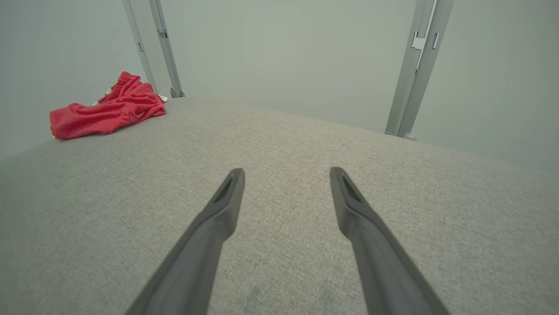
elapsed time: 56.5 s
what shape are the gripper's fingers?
long and narrow, tapering towards the tips
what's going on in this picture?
a two-fingered gripper is pointed at a plain, pale speckled surface with a crumpled red cloth item off to the left and pale panels behind.
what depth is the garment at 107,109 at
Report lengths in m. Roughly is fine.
0.40
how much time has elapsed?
56.5 s
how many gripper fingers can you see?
two
